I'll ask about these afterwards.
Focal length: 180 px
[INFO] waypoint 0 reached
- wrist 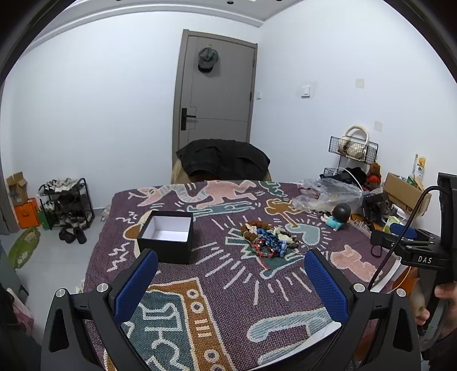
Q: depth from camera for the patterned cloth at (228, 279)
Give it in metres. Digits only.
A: 0.303
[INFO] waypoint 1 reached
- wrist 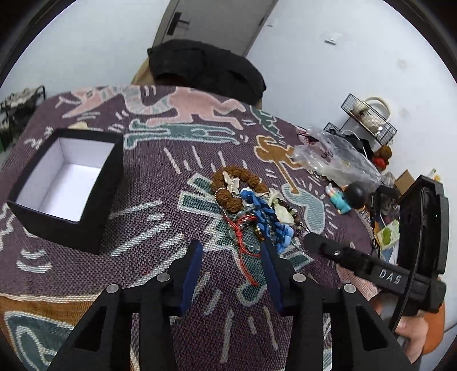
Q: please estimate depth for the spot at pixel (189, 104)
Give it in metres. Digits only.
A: 0.364
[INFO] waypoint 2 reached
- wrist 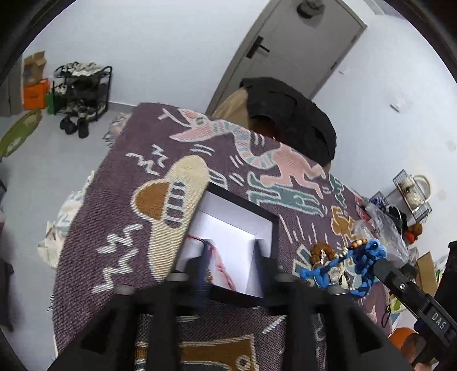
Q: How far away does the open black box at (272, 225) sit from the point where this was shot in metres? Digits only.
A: 0.220
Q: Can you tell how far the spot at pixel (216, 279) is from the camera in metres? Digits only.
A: 0.193
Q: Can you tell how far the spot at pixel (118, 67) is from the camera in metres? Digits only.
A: 0.966
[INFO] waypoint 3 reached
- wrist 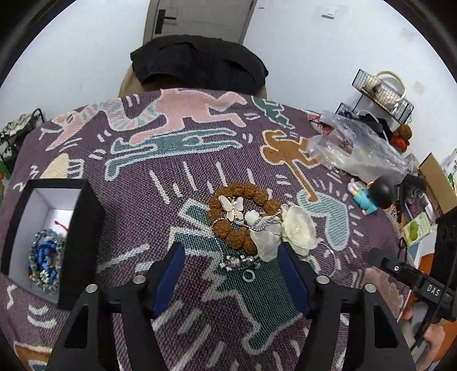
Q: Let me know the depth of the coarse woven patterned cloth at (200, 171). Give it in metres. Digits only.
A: 0.234
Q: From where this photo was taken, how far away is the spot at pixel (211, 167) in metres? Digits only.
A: 0.244
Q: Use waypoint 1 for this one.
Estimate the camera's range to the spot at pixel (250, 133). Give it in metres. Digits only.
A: 0.398
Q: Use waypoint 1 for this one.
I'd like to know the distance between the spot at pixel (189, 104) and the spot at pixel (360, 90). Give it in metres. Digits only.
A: 0.878
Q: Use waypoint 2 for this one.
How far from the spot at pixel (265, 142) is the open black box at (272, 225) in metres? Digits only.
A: 0.263
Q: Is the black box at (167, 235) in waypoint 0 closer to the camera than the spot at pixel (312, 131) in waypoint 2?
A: yes
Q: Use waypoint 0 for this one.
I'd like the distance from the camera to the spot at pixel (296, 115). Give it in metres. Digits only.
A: 1.239
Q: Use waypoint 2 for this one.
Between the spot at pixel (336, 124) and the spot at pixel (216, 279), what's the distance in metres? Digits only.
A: 1.468
